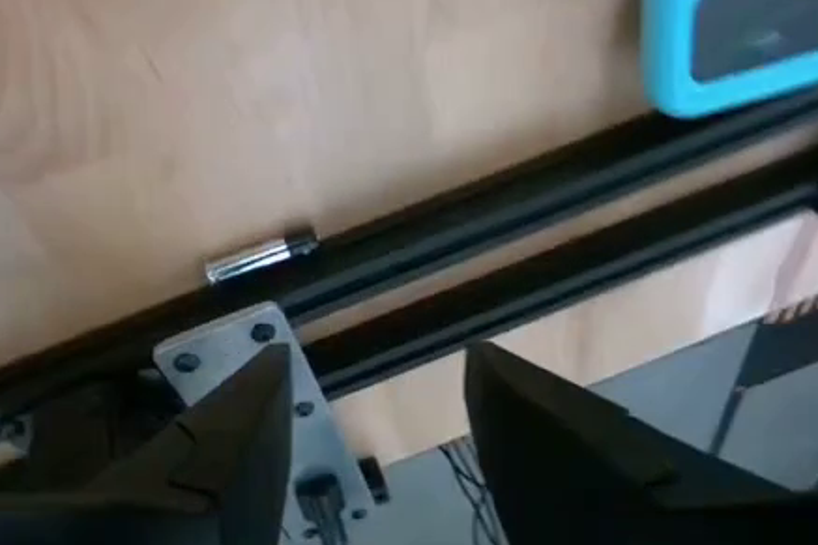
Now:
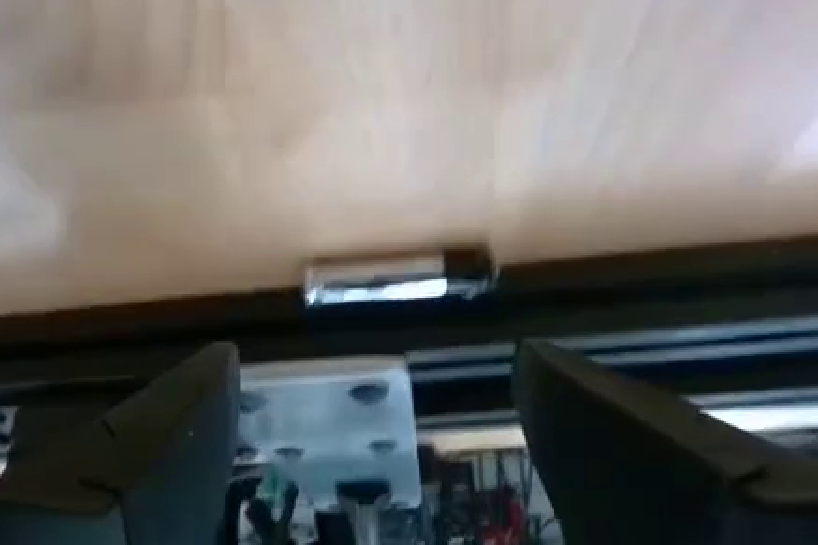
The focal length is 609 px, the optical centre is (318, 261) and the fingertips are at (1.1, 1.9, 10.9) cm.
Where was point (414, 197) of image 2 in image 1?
[250, 196]
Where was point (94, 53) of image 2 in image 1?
[60, 142]
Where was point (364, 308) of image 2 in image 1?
[246, 275]
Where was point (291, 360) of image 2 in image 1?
[210, 321]
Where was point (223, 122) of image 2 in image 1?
[132, 169]
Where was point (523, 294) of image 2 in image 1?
[337, 245]
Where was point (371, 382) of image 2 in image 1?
[262, 320]
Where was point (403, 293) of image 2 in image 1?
[266, 261]
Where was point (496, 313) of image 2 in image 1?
[324, 258]
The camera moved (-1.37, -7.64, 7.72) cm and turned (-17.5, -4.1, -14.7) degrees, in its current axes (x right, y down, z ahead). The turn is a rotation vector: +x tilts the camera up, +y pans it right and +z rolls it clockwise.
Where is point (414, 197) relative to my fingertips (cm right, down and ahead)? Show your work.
Match in image 1: (250, 196)
Lens distortion: small
Without the rotation = (250, 196) rotated by (17.5, 4.1, 14.7) degrees = (335, -13)
Parallax in y = -13 - 197 = -210 px
Pixels from centre = -13 - 261 = -274 px
Depth = (focal length · move down - pixels from centre · move ahead) / parallax = (609 · (-7.64) - (-274) · 7.72) / (-210) = (-4652.76 - (-2115.28)) / (-210) = -2537.48 / (-210) = 12.1 cm
Right of the camera = (x - centre x) · depth / focal length = (414 - 318) · 12.1 / 609 = 1.9 cm
Down from the camera = (y - centre y) · depth / focal length = (197 - 261) · 12.1 / 609 = -1.3 cm
Offset = (right, down, depth) - fingertips = (1.9, -1.3, 12.1) - (1.1, 1.9, 10.9) = (0.8, -3.2, 1.2) cm
Between the fingers? no
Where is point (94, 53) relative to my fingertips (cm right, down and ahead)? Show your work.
Match in image 1: (60, 142)
Lens distortion: small
Without the rotation = (60, 142) rotated by (17.5, 4.1, 14.7) degrees = (147, -128)
Parallax in y = -128 - 53 = -181 px
Pixels from centre = -128 - 261 = -389 px
Depth = (focal length · move down - pixels from centre · move ahead) / parallax = (609 · (-7.64) - (-389) · 7.72) / (-181) = (-4652.76 - (-3003.08)) / (-181) = -1649.68 / (-181) = 9.1 cm
Right of the camera = (x - centre x) · depth / focal length = (94 - 318) · 9.1 / 609 = -3.3 cm
Down from the camera = (y - centre y) · depth / focal length = (53 - 261) · 9.1 / 609 = -3.1 cm
Offset = (right, down, depth) - fingertips = (-3.3, -3.1, 9.1) - (1.1, 1.9, 10.9) = (-4.4, -5.0, -1.8) cm
Between the fingers? no
